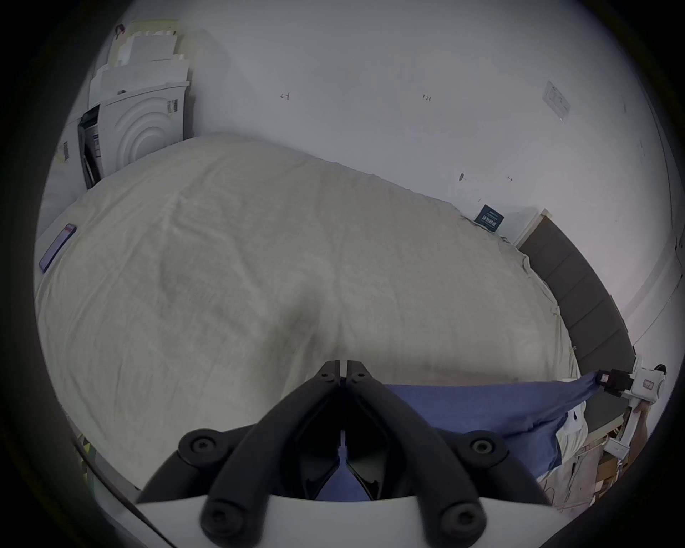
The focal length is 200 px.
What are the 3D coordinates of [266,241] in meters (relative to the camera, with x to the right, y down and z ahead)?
(-0.147, -0.063, 0.365)

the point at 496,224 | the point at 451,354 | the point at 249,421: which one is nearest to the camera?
the point at 249,421

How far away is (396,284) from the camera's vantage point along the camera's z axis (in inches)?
15.60

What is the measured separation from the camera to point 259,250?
1.133ft

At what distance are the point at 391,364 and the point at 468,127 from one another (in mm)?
1070

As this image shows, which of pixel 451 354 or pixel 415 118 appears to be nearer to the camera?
pixel 451 354

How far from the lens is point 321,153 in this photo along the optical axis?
2.994 feet

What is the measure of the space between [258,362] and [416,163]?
3.411 feet

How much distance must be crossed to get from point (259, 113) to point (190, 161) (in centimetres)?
51.9

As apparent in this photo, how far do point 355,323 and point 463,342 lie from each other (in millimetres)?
237

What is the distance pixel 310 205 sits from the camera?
1.627ft

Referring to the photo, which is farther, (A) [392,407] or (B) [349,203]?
(B) [349,203]

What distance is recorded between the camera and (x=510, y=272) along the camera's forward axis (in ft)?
2.136

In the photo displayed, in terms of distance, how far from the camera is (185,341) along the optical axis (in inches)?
8.07

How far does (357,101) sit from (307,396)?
1.060 metres

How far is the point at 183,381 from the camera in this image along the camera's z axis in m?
0.173

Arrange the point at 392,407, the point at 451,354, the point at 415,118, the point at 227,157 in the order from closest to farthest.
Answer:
1. the point at 392,407
2. the point at 451,354
3. the point at 227,157
4. the point at 415,118

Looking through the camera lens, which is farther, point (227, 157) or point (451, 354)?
point (227, 157)

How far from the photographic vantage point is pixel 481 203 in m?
0.927

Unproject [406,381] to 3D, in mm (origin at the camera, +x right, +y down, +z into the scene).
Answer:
(95, 163, 269)

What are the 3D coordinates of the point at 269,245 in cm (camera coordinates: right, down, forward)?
(-13.8, -5.4, 36.1)

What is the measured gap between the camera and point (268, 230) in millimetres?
386

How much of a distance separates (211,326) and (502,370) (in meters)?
0.566
